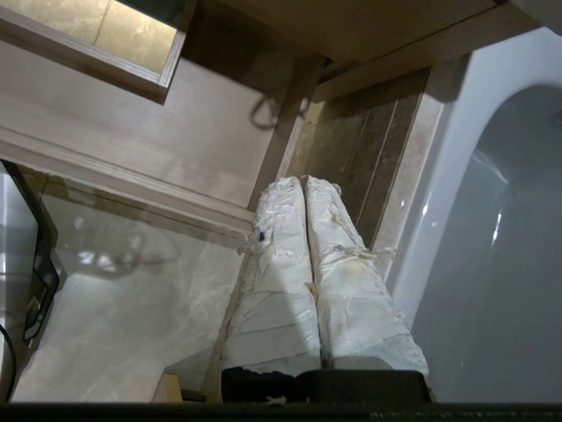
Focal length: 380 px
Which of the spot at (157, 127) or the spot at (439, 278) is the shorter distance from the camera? The spot at (157, 127)
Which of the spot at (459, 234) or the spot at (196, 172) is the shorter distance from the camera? The spot at (196, 172)
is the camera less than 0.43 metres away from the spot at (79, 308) No
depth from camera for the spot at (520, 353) 0.982 metres
